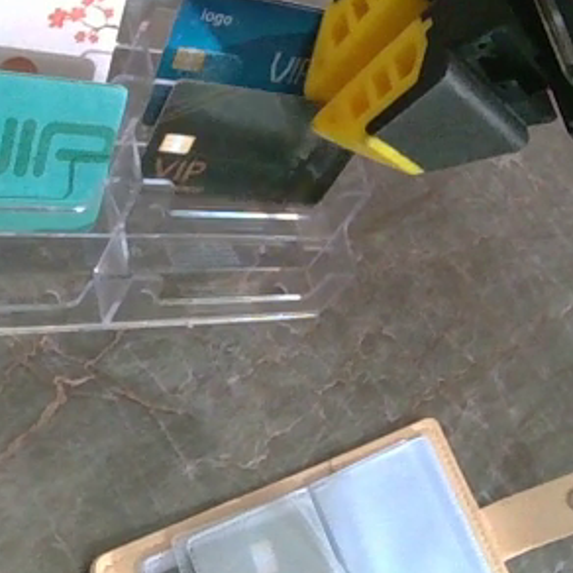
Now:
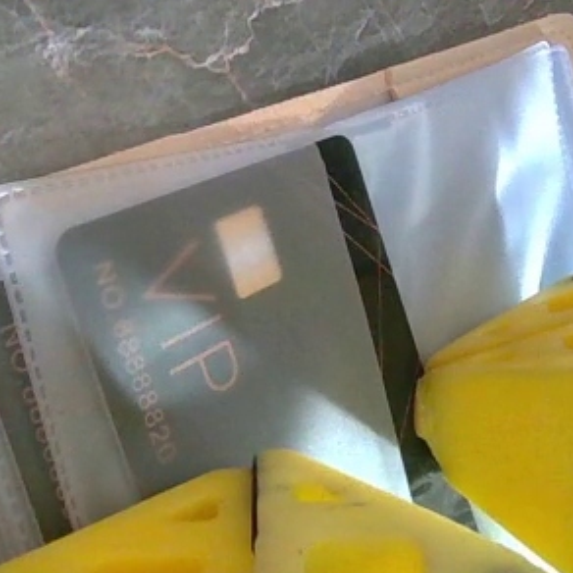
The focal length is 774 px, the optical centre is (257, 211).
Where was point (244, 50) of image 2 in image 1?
[264, 457]
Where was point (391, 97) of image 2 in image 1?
[333, 471]
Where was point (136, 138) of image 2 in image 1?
[221, 501]
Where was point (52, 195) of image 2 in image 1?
[192, 528]
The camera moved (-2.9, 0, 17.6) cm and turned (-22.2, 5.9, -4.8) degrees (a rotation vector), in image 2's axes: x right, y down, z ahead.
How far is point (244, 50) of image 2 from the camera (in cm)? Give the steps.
Match in image 1: (264, 457)
Lens distortion: small
Corrected for the turn = (264, 457) rotated by (22.2, -5.9, 4.8) degrees = (177, 146)
Parallax in y = 146 - 50 = 96 px
Pixels from centre = 146 - 211 = -65 px
Depth = (focal length * move down - pixels from centre * move ahead) / parallax = (774 * 0 - (-65) * 17.6) / 96 = (0 - (-1144)) / 96 = 1144 / 96 = 11.9 cm
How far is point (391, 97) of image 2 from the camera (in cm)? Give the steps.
Match in image 1: (333, 471)
Lens distortion: small
Corrected for the turn = (333, 471) rotated by (22.2, -5.9, 4.8) degrees = (242, 163)
Parallax in x = 242 - 391 = -149 px
Pixels from centre = 242 - 257 = -15 px
Depth = (focal length * move right - pixels from centre * move ahead) / parallax = (774 * (-2.9) - (-15) * 17.6) / (-149) = (-2244.6 - (-264)) / (-149) = -1980.6 / (-149) = 13.3 cm
